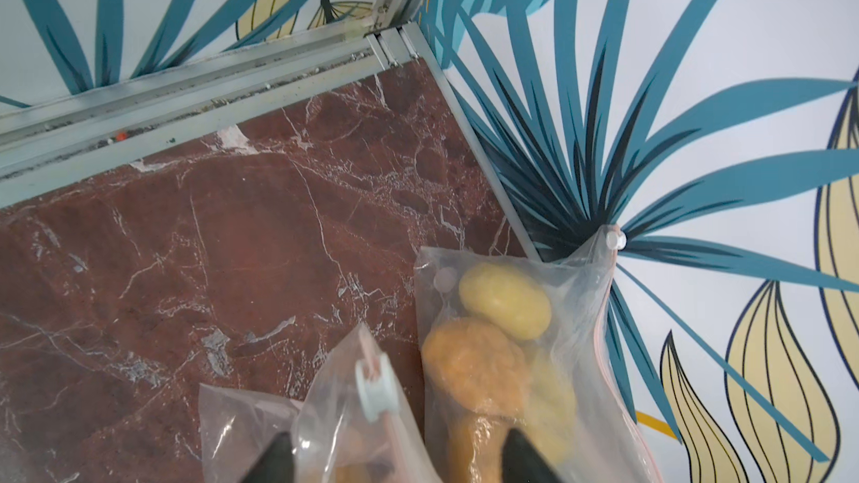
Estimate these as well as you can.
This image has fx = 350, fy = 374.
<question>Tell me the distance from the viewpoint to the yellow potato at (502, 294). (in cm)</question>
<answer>27.6 centimeters</answer>
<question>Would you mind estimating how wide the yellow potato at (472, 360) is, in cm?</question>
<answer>6.1 centimeters</answer>
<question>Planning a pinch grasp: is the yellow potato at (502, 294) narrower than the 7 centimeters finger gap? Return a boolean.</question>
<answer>True</answer>
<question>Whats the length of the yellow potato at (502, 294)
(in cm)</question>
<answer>8.1 centimeters</answer>
